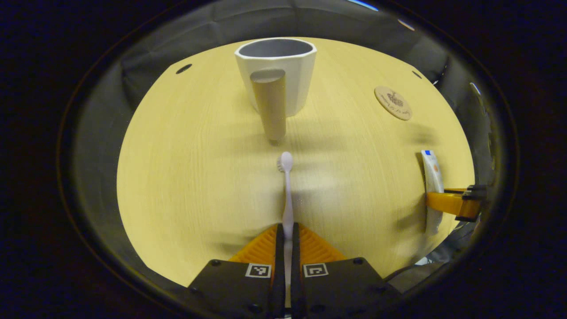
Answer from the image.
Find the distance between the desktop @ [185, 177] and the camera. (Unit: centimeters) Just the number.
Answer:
14.4
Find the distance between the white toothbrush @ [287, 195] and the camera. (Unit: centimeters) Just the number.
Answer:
13.8
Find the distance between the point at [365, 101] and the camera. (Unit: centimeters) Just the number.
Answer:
17.5
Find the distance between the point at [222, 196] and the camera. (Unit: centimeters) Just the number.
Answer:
13.9
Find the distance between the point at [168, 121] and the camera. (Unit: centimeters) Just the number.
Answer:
16.9
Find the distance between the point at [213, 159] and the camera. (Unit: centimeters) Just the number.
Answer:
15.0
